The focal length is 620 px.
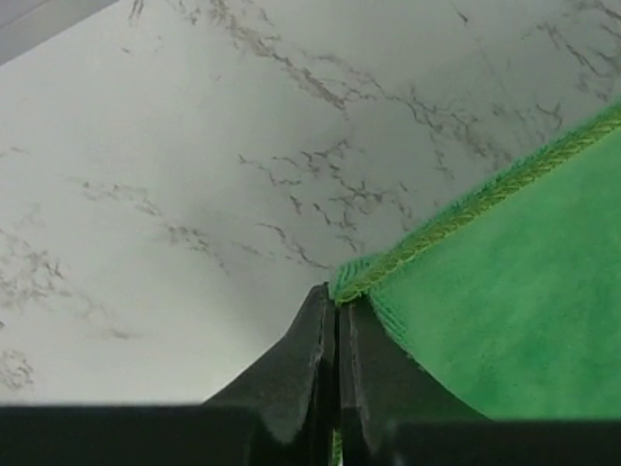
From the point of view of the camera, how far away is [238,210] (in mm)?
300

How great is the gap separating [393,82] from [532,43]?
0.239ft

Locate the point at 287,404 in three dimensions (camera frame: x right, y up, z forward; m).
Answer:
(-0.003, -0.022, 0.080)

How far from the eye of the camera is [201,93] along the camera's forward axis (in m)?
0.302

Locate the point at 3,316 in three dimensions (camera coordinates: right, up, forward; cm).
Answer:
(-14.7, -4.0, 30.2)

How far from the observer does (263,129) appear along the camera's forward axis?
300 millimetres

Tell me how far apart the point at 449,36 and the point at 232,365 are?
0.193m

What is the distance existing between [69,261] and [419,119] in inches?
7.22

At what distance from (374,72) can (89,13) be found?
0.143 m

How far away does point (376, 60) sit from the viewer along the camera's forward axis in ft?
0.983

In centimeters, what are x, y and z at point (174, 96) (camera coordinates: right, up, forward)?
(-6.6, 6.7, 30.2)

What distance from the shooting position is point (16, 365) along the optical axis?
0.989 feet

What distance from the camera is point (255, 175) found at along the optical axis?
300 millimetres

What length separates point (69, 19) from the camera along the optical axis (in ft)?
0.999

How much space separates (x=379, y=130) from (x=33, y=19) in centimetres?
17.9

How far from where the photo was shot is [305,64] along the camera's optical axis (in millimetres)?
300

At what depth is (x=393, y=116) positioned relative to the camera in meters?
0.299

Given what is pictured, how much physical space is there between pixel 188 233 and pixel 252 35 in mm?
102
